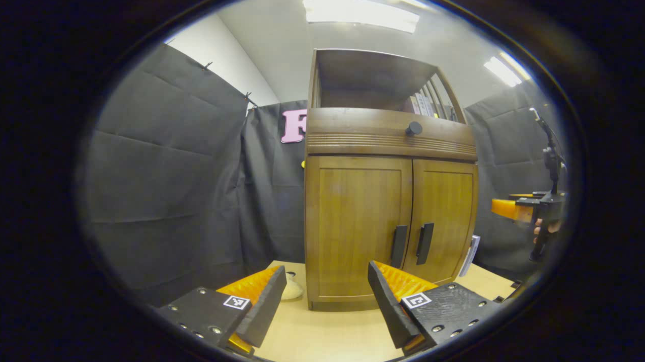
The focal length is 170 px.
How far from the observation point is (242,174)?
1018 mm

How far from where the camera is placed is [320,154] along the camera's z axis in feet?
1.164

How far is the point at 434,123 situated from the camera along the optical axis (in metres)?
0.338

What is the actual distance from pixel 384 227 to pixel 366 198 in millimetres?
89

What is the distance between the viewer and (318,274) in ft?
1.127

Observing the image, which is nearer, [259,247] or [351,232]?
[351,232]

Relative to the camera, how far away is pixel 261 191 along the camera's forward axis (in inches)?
39.44

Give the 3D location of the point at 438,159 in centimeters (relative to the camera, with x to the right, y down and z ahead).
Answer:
(30.0, -6.5, 33.8)

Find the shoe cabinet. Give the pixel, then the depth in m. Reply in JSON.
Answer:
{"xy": [390, 201], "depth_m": 0.341}

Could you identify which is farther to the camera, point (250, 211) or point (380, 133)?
point (250, 211)

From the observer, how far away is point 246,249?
981 millimetres

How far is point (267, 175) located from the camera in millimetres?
1011

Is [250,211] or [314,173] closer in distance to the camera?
[314,173]

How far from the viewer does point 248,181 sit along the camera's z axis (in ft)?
3.315

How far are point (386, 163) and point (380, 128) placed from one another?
9.7 centimetres

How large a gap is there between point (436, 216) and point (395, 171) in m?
0.174

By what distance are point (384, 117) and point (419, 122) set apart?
3.88 inches

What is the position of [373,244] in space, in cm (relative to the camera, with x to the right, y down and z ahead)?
(12.1, 16.9, 33.9)

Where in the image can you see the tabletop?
(327, 337)
